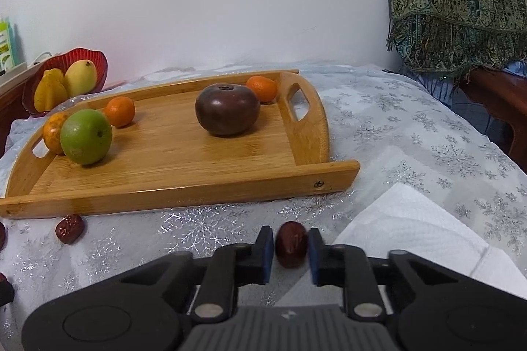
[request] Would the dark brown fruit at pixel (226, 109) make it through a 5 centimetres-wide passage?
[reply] no
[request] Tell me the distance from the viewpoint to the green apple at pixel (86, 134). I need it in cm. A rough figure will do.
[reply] 21 centimetres
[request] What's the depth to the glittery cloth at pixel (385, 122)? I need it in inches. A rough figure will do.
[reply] 13 inches
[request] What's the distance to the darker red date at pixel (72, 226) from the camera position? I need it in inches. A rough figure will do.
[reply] 7 inches
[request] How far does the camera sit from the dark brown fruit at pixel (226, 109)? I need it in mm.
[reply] 245 millimetres
